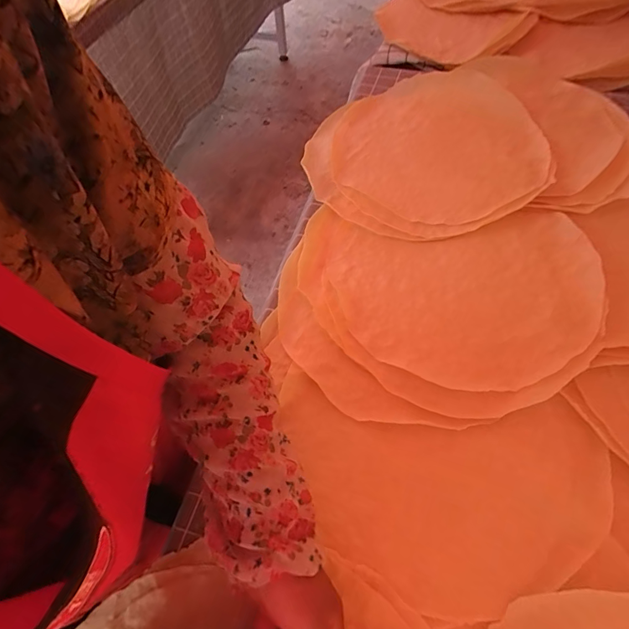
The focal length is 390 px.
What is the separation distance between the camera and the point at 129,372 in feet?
0.74

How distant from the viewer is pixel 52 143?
150 mm

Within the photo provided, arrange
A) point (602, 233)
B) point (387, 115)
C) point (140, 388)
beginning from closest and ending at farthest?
1. point (140, 388)
2. point (602, 233)
3. point (387, 115)

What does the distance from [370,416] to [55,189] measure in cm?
37.6

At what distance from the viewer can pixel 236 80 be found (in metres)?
2.24

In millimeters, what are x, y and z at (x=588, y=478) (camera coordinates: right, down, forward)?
(280, 167, 396)

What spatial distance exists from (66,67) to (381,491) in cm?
42.2

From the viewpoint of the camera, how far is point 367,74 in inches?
32.31

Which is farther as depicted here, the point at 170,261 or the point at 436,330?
the point at 436,330

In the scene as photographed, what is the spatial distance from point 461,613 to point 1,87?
1.575ft

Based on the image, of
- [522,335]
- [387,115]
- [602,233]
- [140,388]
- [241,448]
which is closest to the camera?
[140,388]

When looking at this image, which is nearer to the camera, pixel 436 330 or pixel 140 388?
pixel 140 388

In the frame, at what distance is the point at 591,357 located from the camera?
1.494 feet

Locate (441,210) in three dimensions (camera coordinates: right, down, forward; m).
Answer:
(0.192, -0.157, 0.588)

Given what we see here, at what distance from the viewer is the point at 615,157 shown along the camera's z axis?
2.019 ft

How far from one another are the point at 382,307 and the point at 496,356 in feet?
0.50

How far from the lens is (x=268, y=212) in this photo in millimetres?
1697

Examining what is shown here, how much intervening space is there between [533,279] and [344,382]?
0.29 m

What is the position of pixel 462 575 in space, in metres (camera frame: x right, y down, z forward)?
(0.141, 0.249, 0.371)

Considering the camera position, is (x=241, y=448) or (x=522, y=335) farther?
(x=522, y=335)

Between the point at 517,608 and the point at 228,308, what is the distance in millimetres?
370

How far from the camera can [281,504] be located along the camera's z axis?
12.11 inches

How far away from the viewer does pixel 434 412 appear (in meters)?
0.45
